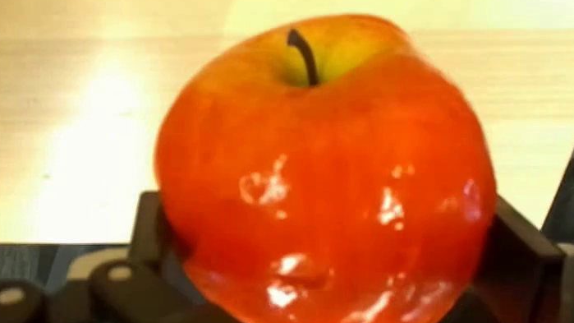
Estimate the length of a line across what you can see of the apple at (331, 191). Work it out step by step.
True size ≈ 8.2 cm
Edges: (207, 64), (448, 312)
Apparent size = √((448 - 207)² + (312 - 64)²) = 346 px
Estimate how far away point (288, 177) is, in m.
0.122
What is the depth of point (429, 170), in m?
0.124
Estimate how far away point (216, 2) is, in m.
0.260
